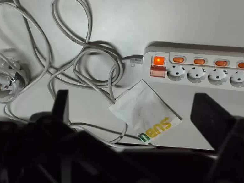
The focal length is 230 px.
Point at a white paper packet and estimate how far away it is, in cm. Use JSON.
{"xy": [143, 110], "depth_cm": 61.2}
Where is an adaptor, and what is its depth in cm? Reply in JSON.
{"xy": [212, 85], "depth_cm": 50.5}
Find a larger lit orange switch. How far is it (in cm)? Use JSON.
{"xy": [158, 60], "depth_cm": 51.4}
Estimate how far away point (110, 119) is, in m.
0.67
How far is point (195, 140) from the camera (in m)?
0.63
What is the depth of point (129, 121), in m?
0.64
